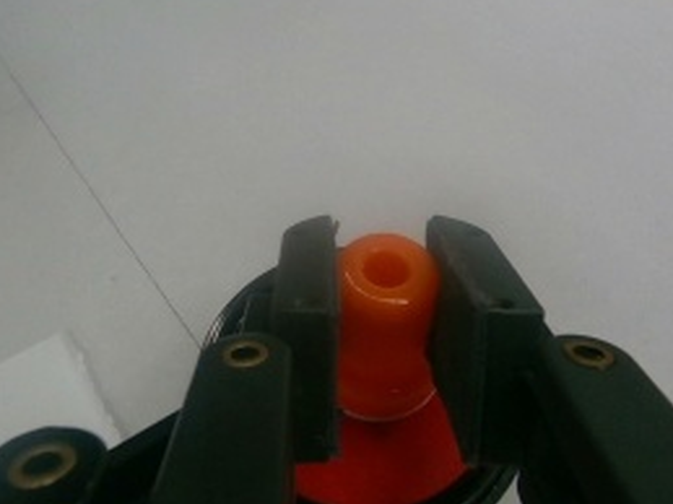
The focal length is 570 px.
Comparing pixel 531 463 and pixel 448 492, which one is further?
pixel 448 492

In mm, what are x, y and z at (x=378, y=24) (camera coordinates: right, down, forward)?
(18, -97, 239)

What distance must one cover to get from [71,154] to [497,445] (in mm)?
162

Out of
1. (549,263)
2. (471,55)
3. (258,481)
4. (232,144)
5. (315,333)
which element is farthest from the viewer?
(471,55)

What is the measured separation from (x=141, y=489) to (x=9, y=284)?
108 mm

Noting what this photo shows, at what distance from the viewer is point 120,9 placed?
0.246 m

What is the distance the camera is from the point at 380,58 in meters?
0.221

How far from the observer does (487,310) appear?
7.2 cm

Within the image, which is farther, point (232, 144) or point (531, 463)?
point (232, 144)

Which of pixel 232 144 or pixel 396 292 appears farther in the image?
pixel 232 144

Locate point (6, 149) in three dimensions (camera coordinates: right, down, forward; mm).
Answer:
(-109, -34, 183)

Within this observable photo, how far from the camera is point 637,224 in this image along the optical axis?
164mm

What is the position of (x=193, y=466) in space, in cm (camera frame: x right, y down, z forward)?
(-1.3, 1.9, 5.2)

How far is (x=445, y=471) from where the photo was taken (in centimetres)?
10.4

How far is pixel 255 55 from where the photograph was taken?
0.223m

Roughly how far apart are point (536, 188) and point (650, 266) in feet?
0.127

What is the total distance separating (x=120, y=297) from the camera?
5.72 inches

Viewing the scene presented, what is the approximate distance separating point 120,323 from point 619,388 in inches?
4.52

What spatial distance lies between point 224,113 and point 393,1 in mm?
107

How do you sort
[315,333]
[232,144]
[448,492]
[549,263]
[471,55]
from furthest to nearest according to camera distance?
[471,55] → [232,144] → [549,263] → [448,492] → [315,333]

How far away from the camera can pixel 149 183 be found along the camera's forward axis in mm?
173

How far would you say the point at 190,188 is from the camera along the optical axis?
0.172m

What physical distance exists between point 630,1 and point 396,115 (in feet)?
0.477
